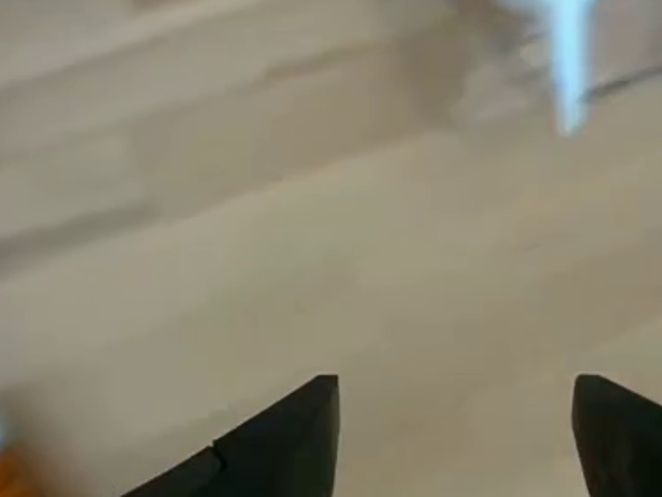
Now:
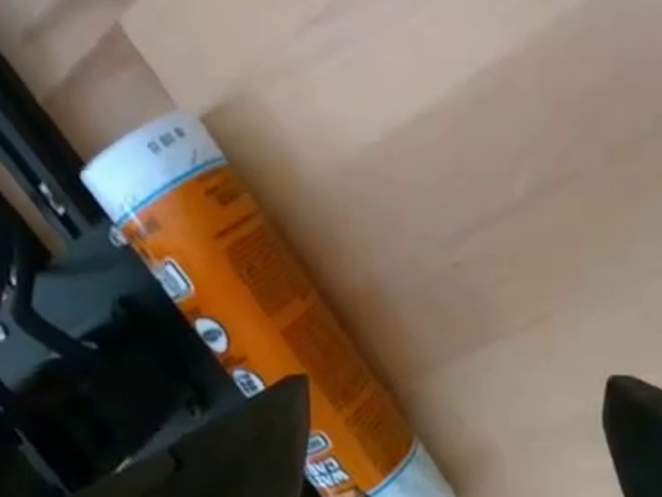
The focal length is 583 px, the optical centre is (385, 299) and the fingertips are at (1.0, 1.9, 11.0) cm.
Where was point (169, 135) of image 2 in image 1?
out of view
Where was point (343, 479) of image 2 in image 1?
out of view
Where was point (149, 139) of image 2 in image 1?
out of view
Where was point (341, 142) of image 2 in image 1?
[110, 438]
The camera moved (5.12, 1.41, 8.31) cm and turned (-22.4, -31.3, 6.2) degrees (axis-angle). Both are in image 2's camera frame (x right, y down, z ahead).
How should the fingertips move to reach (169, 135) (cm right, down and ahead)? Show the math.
Match in image 1: out of view, so can't triangulate
Depth by eye ≈ 20.2 cm
Right of the camera = (x − centre x) × depth ÷ focal length = (169 − 385) × 20.2 ÷ 583 = -7.5 cm
Down from the camera = (y − centre y) × depth ÷ focal length = (135 − 299) × 20.2 ÷ 583 = -5.7 cm
Offset = (right, down, depth) − fingertips = (-7.5, -5.7, 20.2) − (1.0, 1.9, 11.0) = (-8.5, -7.6, 9.2) cm
Is that point where the fingertips would close? no
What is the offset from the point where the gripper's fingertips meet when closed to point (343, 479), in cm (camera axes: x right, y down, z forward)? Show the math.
Match in image 1: out of view, so can't triangulate
Depth by eye ≈ 24.8 cm
Right of the camera = (x − centre x) × depth ÷ focal length = (343 − 385) × 24.8 ÷ 583 = -1.8 cm
Down from the camera = (y − centre y) × depth ÷ focal length = (479 − 299) × 24.8 ÷ 583 = 7.7 cm
Offset = (right, down, depth) − fingertips = (-1.8, 7.7, 24.8) − (1.0, 1.9, 11.0) = (-2.8, 5.8, 13.8) cm
Is that point where the fingertips would close? no
